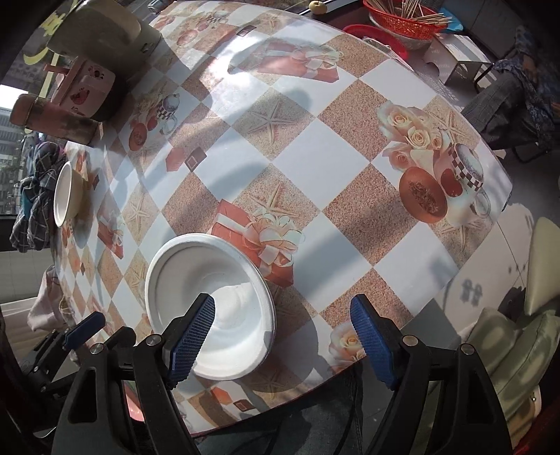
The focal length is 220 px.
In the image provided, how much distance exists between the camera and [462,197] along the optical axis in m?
0.14

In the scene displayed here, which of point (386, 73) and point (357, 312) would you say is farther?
point (386, 73)

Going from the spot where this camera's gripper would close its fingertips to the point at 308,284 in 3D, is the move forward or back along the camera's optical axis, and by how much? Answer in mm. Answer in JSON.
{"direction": "forward", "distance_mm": 54}

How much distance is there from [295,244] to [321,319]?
7.1cm

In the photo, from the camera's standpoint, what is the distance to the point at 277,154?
186mm

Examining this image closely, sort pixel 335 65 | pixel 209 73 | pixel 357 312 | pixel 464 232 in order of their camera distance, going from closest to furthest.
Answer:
pixel 357 312, pixel 464 232, pixel 335 65, pixel 209 73

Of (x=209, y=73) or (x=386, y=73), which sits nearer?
(x=386, y=73)

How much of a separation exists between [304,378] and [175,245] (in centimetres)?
17.5

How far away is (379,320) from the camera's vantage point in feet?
0.28

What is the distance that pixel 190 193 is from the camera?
21.0 cm

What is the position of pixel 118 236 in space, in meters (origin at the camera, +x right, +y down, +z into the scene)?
(-0.235, -0.004, 0.244)

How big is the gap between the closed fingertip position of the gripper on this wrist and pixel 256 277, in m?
0.03

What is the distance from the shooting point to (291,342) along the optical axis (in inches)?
7.39

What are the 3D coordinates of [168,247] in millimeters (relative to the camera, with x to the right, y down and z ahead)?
(-93, 7, 160)

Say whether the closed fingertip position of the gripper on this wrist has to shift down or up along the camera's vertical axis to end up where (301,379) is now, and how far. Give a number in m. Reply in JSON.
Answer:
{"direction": "down", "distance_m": 0.106}

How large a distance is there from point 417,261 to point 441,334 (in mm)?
769

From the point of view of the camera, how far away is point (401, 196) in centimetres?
15.9

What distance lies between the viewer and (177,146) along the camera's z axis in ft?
0.70

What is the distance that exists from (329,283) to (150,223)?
0.696 feet

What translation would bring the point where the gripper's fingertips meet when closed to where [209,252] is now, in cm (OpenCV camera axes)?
(-6.2, -2.5, 4.4)

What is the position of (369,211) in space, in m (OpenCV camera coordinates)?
(0.072, -0.023, 0.168)

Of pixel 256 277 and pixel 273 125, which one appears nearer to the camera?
pixel 256 277

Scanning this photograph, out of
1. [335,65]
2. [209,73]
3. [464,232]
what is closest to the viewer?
[464,232]

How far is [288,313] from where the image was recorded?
18.8 cm

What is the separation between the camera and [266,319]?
0.471 ft

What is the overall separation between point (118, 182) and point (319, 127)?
0.28 metres

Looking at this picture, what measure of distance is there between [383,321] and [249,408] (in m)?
0.22
